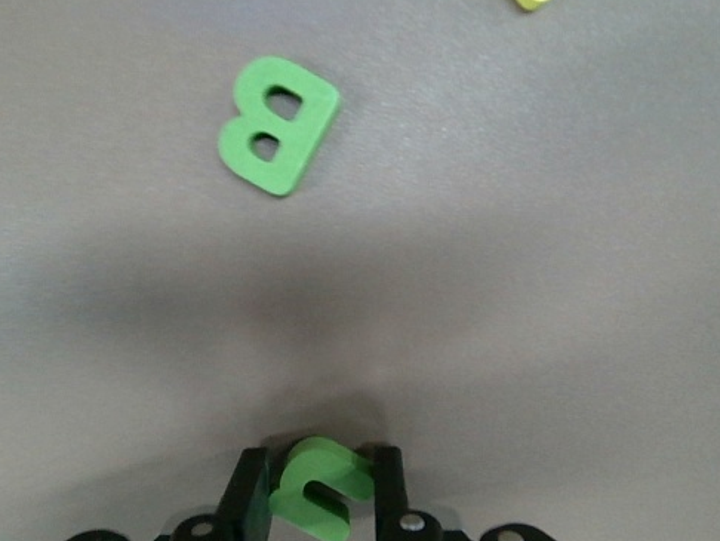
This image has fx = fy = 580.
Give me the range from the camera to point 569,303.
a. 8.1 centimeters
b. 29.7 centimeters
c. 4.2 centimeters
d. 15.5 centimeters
d
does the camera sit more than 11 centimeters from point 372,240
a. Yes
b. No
a
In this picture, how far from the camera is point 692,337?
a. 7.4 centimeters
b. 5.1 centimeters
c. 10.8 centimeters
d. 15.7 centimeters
d
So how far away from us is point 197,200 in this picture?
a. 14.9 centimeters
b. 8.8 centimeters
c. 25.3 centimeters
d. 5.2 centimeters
a
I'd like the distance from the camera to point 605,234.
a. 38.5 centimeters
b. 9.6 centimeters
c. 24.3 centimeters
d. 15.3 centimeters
d
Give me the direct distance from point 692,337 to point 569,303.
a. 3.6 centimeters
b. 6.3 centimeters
a
